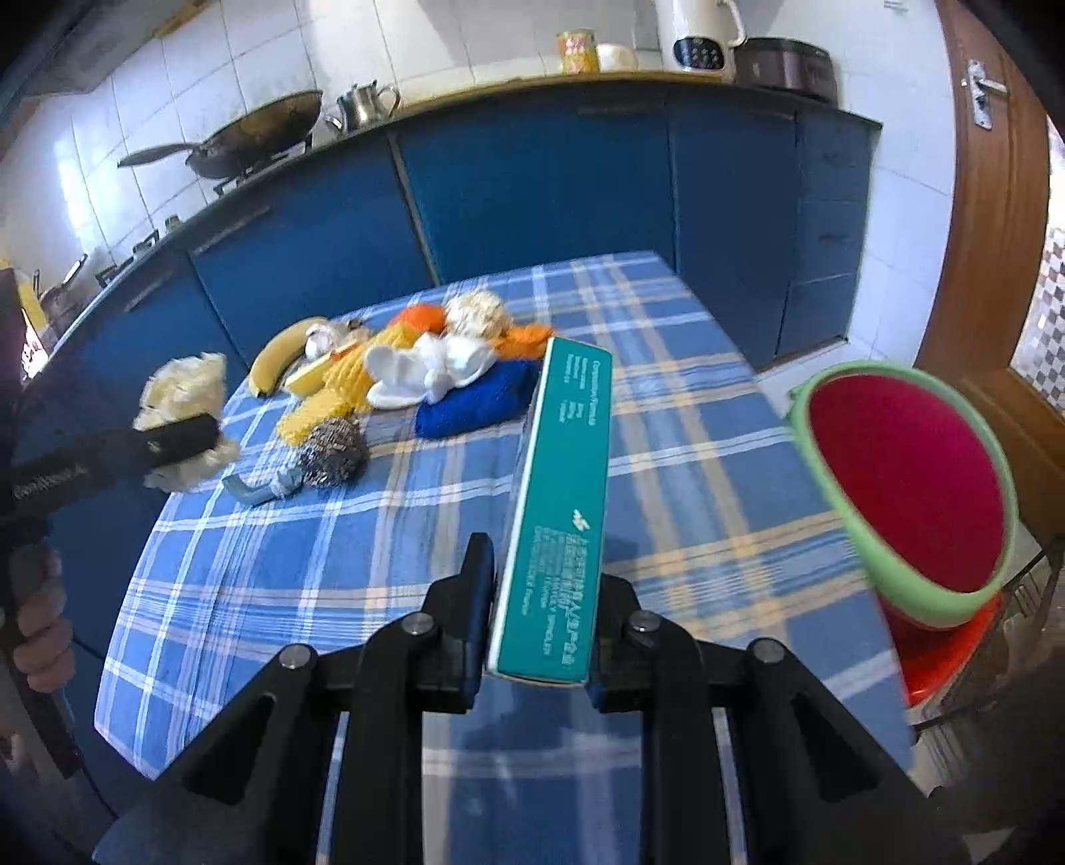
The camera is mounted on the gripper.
Determine the physical width of the teal-and-white box. Give it in centimetres.
2.0
Which is the more faraway one, the teal-and-white box or the banana at pixel (286, 346)?
banana
How far is the blue cloth at pixel (500, 394) from where the picture was taken? Give it in centimetres.
24.7
